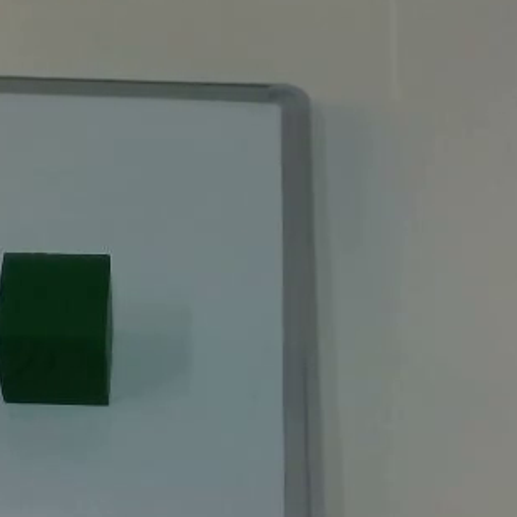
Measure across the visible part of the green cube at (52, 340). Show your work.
True size ≈ 6.9 cm
Edge pixels: (52, 253), (52, 404)
Size in the image = 404 − 253 = 151 px
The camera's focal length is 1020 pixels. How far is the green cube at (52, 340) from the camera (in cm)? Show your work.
Distance = focal length × true size ÷ size in the image = 1020 × 6.9 ÷ 151 = 46.6 cm
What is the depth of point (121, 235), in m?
0.537
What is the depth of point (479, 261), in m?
0.519
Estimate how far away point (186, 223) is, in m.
0.541
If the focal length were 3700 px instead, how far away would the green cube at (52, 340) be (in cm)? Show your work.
Distance = focal length × true size ÷ size in the image = 3700 × 6.9 ÷ 151 = 169.1 cm
